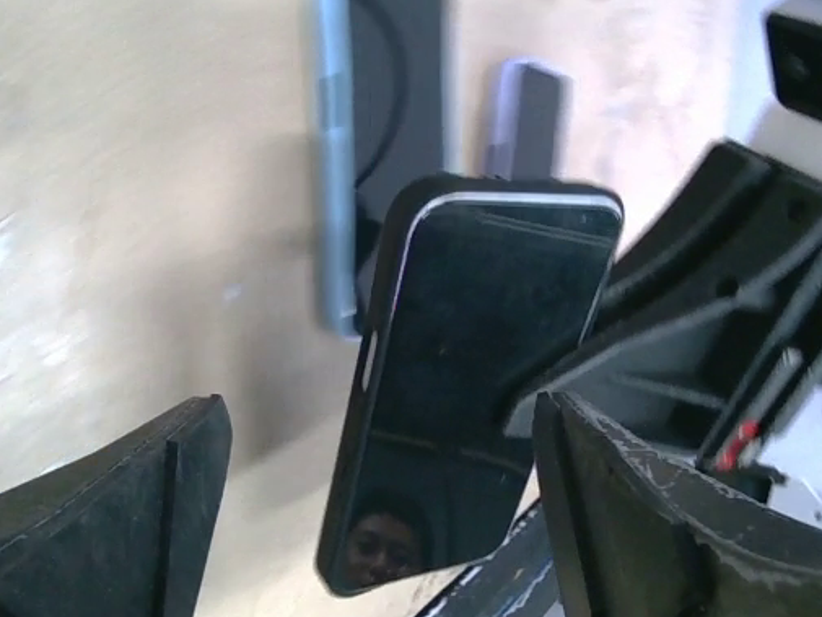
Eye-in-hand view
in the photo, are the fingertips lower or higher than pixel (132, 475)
higher
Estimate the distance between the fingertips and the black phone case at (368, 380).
4.4 cm
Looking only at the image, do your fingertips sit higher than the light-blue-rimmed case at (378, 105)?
no
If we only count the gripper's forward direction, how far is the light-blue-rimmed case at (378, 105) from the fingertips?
15.3 cm
